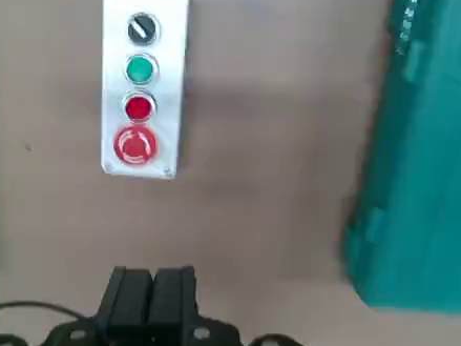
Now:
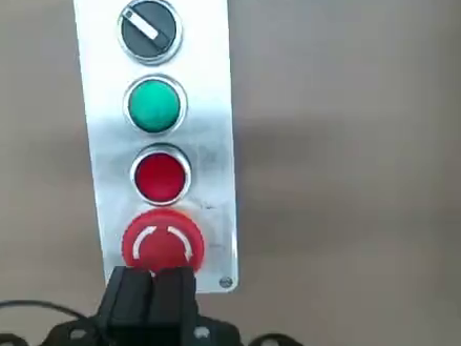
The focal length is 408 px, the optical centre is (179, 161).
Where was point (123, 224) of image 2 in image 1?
[115, 131]
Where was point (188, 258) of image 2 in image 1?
[148, 153]
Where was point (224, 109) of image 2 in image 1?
[178, 77]
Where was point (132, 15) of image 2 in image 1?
[134, 21]
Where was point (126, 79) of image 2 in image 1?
[126, 53]
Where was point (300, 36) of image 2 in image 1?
[236, 36]
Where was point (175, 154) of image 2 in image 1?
[148, 97]
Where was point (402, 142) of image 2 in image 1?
[289, 109]
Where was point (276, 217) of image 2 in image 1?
[209, 144]
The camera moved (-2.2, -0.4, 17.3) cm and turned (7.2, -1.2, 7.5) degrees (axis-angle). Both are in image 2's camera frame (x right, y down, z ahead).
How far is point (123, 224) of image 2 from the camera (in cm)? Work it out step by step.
In image 1: (115, 131)
Lens distortion: small
Without the rotation = (115, 131) rotated by (-7.2, 1.2, -7.5) degrees = (124, 190)
Shift in y = 190 - 224 = -34 px
Pixels from centre = 190 - 161 = 29 px
Depth = (focal length * move down - pixels from centre * move ahead) / shift = (408 * (-0.4) - 29 * 17.3) / (-34) = (-163.2 - 501.7) / (-34) = -664.9 / (-34) = 19.6 cm
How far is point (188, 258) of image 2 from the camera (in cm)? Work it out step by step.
In image 1: (148, 153)
Lens distortion: small
Without the rotation = (148, 153) rotated by (-7.2, 1.2, -7.5) degrees = (159, 208)
Shift in y = 208 - 258 = -50 px
Pixels from centre = 208 - 161 = 47 px
Depth = (focal length * move down - pixels from centre * move ahead) / shift = (408 * (-0.4) - 47 * 17.3) / (-50) = (-163.2 - 813.1) / (-50) = -976.3 / (-50) = 19.5 cm
